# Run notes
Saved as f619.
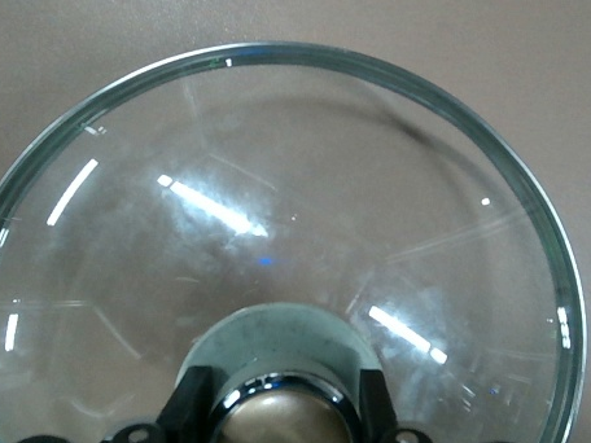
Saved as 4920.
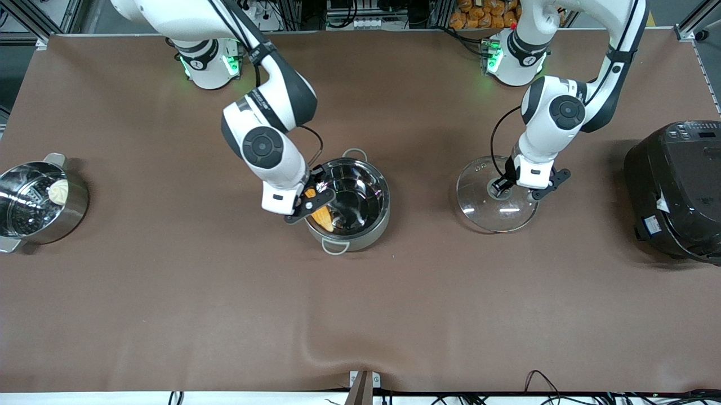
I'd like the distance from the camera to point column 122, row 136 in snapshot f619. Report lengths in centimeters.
21.0 cm
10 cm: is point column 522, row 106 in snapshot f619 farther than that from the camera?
Yep
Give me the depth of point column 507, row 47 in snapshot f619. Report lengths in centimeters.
22.5 cm
